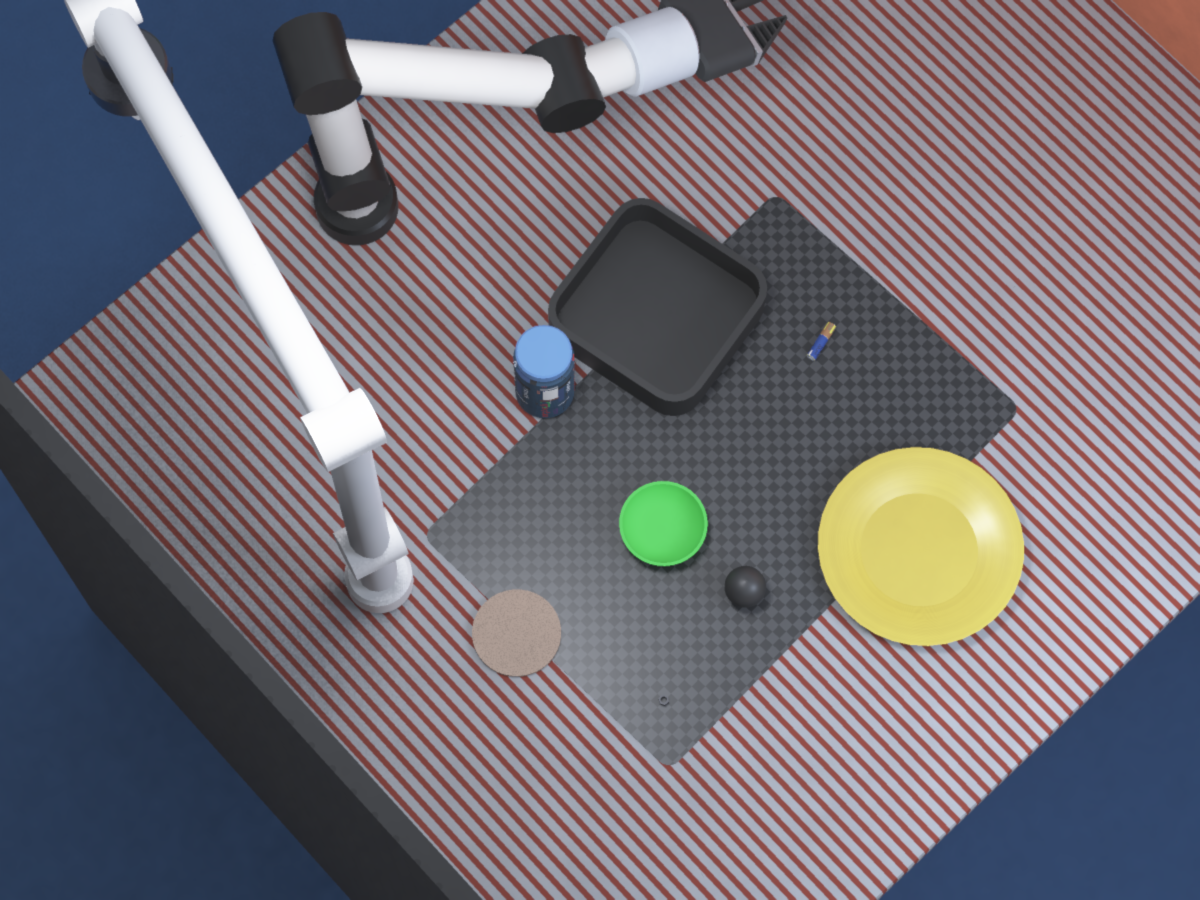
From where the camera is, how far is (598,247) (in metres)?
2.955

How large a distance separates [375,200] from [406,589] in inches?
16.08

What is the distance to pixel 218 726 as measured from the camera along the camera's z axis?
3.240 metres

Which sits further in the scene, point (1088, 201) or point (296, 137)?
point (296, 137)

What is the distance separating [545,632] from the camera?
2863 mm

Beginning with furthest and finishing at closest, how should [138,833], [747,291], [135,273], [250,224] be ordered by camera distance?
[135,273], [138,833], [747,291], [250,224]

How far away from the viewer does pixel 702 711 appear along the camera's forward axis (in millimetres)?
2843

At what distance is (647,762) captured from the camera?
9.275 ft

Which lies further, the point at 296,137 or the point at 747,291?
the point at 296,137

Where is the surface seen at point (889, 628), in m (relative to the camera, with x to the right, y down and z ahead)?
(0.295, 0.182, 2.855)

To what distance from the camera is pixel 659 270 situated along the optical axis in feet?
9.801

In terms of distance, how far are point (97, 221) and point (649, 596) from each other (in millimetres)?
1341

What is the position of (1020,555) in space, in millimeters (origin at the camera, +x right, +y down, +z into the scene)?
(432, 108, 2877)

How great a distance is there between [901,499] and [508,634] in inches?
17.01

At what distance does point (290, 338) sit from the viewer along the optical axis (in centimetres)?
241.7

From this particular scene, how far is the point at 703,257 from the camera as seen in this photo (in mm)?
2992

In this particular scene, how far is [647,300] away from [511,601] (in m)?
0.360
